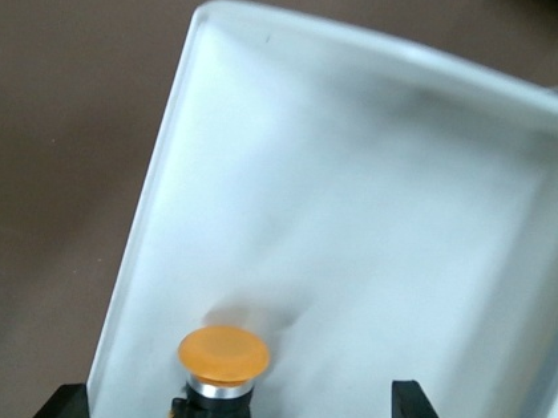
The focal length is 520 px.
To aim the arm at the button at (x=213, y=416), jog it 0.016 meters to the left and 0.042 meters down.
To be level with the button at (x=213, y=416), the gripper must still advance 0.059 meters.
